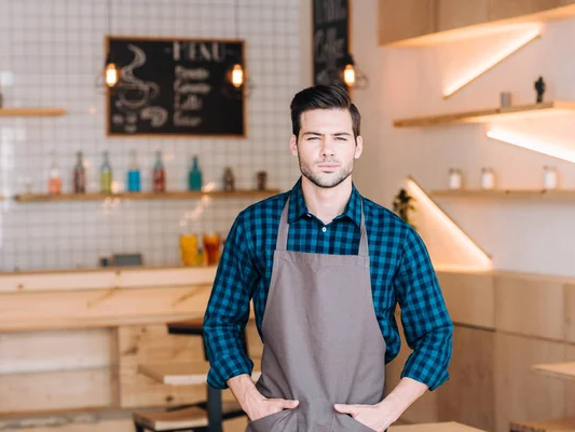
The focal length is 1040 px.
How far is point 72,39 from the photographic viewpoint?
23.3 feet

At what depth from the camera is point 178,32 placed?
7.36m

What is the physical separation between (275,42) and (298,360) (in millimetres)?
5588

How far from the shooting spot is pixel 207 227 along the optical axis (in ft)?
24.4

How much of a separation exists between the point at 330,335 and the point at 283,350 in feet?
0.35

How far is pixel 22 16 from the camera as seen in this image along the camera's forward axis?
7.02 m

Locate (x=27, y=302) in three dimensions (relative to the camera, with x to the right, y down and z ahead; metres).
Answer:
(-1.54, 0.52, 6.17)

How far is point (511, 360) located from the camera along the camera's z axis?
516 cm

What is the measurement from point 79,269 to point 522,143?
2.80m

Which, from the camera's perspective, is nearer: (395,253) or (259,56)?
(395,253)

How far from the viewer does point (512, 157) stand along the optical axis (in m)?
5.42

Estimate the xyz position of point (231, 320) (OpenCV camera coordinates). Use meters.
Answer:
(-0.12, 0.23, 2.29)

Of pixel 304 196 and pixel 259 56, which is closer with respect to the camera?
pixel 304 196

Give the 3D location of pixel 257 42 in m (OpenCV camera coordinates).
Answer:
(-0.22, -1.26, 7.53)

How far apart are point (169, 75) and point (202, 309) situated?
1862 mm

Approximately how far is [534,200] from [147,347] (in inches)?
98.0

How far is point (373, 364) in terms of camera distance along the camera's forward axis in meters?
2.22

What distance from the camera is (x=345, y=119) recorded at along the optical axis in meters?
2.17

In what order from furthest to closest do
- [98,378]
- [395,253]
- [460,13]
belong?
[98,378] → [460,13] → [395,253]

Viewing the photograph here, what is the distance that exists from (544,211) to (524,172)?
24 cm

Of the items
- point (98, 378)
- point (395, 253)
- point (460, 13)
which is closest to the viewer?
point (395, 253)

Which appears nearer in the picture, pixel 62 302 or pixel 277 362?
pixel 277 362

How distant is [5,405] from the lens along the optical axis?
6.49 meters
